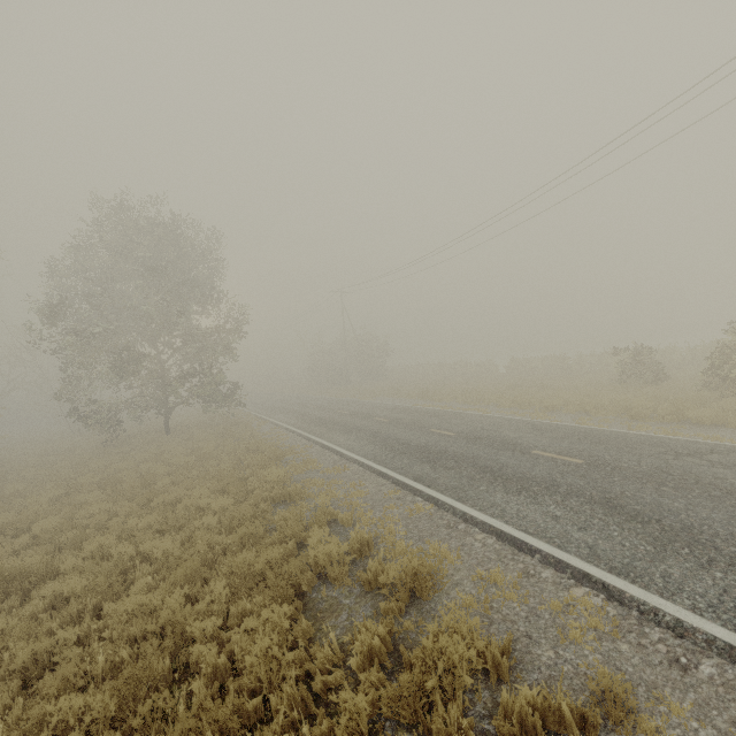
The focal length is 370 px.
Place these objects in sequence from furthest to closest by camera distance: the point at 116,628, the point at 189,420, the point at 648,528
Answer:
the point at 189,420, the point at 648,528, the point at 116,628

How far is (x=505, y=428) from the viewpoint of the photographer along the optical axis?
13.8 metres

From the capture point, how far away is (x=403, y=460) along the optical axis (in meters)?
11.7

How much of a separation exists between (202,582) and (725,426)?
15051 millimetres

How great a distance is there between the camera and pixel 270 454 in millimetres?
14344

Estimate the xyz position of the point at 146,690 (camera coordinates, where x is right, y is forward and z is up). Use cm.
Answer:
(-265, 441, -386)

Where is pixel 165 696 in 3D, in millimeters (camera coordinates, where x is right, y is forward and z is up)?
(-2331, 4227, -3771)

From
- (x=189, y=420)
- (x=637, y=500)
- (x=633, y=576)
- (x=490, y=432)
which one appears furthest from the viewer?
(x=189, y=420)

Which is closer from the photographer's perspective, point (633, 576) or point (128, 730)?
point (128, 730)

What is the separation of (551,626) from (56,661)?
23.4 ft

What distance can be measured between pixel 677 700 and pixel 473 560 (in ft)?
9.75

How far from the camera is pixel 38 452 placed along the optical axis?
2466 centimetres

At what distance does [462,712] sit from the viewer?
3.75 m

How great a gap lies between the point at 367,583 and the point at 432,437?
8347mm

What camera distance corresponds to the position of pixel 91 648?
17.9ft

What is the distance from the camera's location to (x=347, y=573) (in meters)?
6.36

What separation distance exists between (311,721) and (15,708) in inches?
137

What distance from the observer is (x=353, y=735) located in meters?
3.61

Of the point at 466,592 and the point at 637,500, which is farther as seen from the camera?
the point at 637,500

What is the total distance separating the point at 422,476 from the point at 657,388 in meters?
13.6

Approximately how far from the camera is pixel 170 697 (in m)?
4.52
